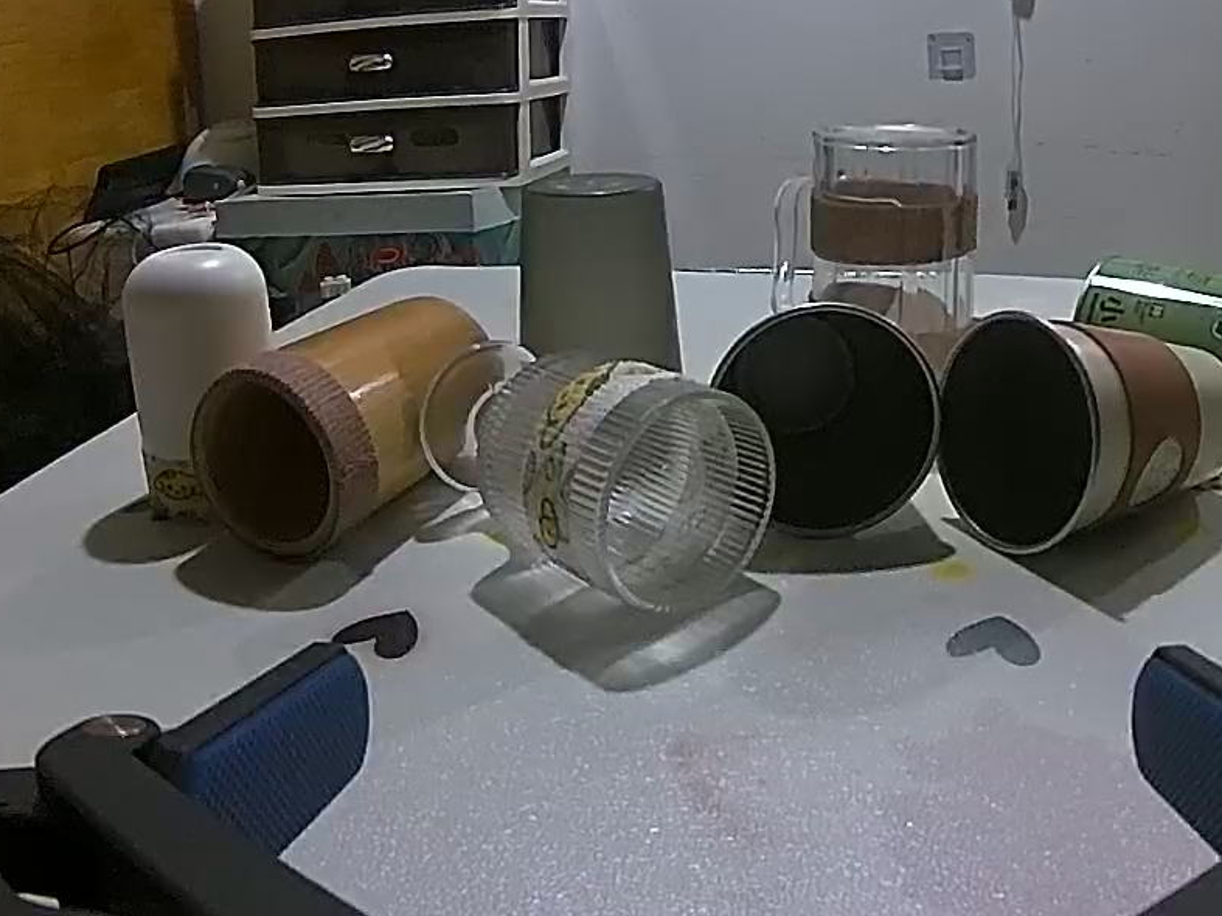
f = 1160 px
Q: From the camera's view, which side of the black-lined cup at pixel [828, 418] should you push, right or left, to slide it away from the grey tumbler at pixel [597, 263]? Answer in JSON.
A: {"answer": "left"}
Q: If this image were projected onto a thin translucent screen, which side of the brown sleeve at pixel [1156, 415] would the bamboo cup at pixel [333, 430] seem to be on, left or right, to someone standing behind the screen? Answer in JSON.
A: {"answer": "right"}
Q: Suppose the robot wants the white rounded container at pixel [193, 364] dead centre in its view. Should it rotate the camera left or right? Answer in JSON.
A: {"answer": "left"}
Q: Calling sorted(objects, key=lambda o: o.y) on pixel coordinates with y pointing down, which is last, the grey tumbler at pixel [597, 263] or the bamboo cup at pixel [333, 430]? Answer in JSON.
A: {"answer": "the bamboo cup"}
